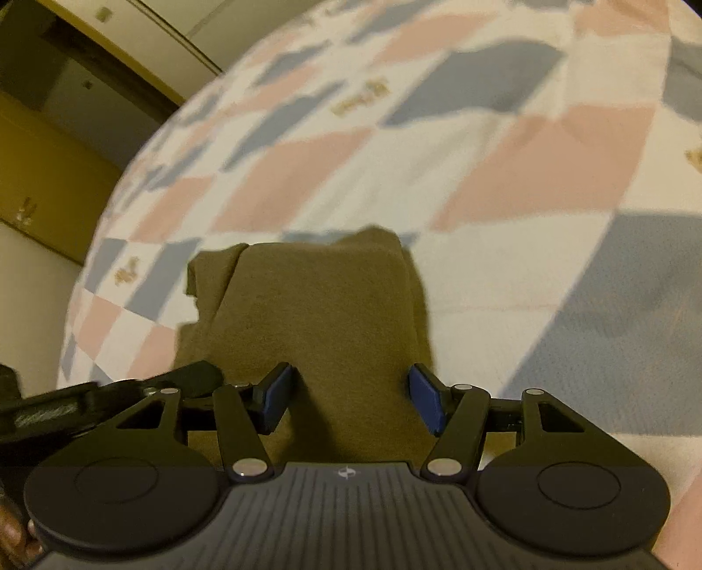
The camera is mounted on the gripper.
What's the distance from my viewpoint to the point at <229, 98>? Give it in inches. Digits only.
23.6

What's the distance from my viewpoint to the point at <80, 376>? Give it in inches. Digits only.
19.6

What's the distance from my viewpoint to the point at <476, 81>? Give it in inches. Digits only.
9.5

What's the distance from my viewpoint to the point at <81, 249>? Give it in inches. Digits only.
56.4

